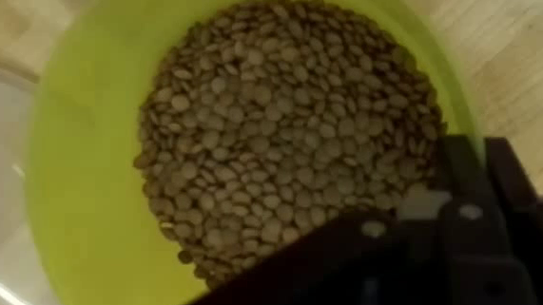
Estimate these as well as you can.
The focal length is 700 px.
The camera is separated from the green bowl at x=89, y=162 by 0.21 m.
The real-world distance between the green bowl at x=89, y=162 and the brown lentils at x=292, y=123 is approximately 0.06 m.
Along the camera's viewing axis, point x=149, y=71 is 0.22 m out.
